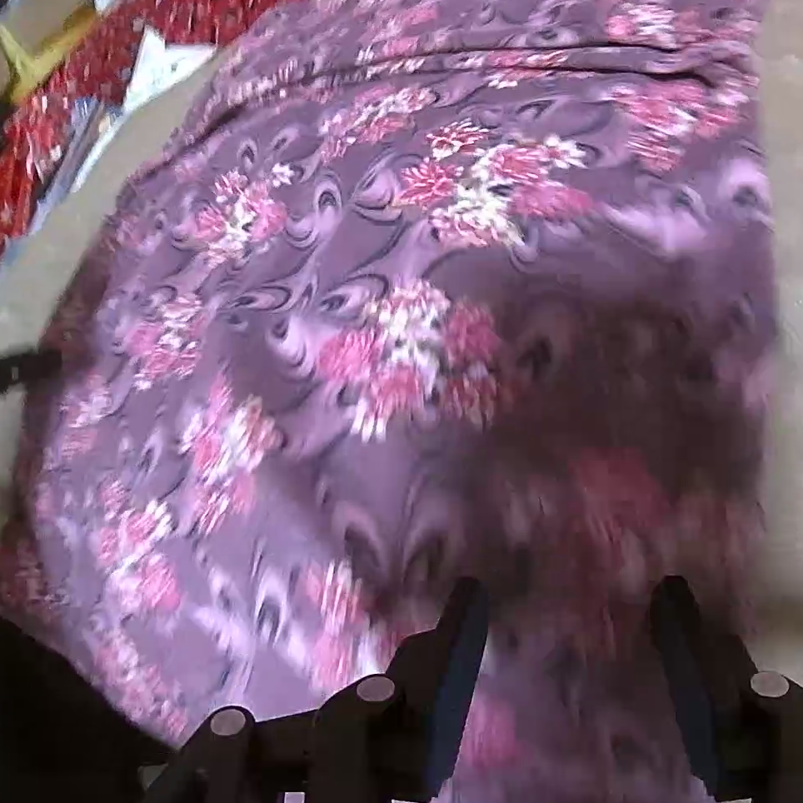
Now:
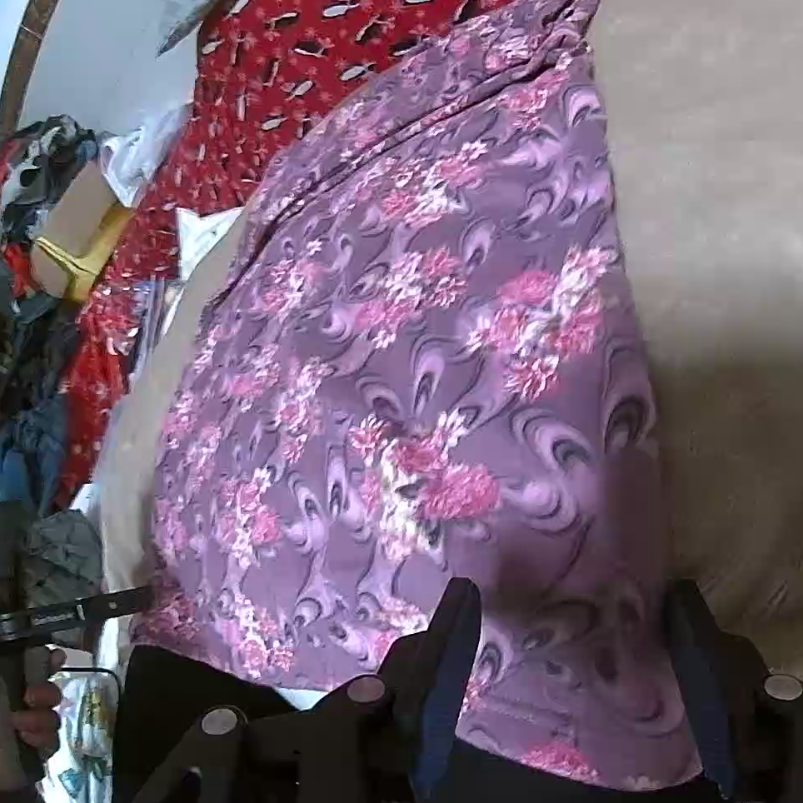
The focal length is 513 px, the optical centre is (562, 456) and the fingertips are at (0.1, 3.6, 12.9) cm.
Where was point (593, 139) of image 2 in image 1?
[758, 262]
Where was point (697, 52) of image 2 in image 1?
out of view
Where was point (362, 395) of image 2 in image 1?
[326, 512]
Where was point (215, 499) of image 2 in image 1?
[92, 491]
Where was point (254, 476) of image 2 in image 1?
[148, 508]
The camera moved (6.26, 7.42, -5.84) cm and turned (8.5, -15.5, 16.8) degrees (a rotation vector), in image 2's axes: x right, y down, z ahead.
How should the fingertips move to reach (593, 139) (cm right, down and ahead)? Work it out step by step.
Match in image 1: (758, 262)
Lens distortion: large, but it mostly cancels out here
With the camera's turn undone = (758, 262) rotated by (-8.5, 15.5, -16.8) degrees = (858, 252)
Disparity in x = 858 - 593 = 265 px
Pixels from centre = 858 - 562 = 296 px
Depth = (focal length * move right - pixels from centre * move ahead) / disparity = (513 * 6.26 - 296 * (-5.84)) / 265 = (3211.38 - (-1728.64)) / 265 = 4940.02 / 265 = 18.6 cm
Right of the camera ~ 1.3 cm
Down from the camera ~ -13.4 cm
From the fingertips = (right, down, depth) - fingertips = (1.3, -13.4, 18.6) - (0.1, 3.6, 12.9) = (1.2, -17.0, 5.7) cm
Between the fingers? no
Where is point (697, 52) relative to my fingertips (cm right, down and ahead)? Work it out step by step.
Match in image 1: out of view, so can't triangulate
Estimated depth ~ 17.4 cm
Right of the camera ~ 6.2 cm
Down from the camera ~ -18.5 cm
From the fingertips = (right, down, depth) - fingertips = (6.2, -18.5, 17.4) - (0.1, 3.6, 12.9) = (6.1, -22.1, 4.5) cm
Between the fingers? no
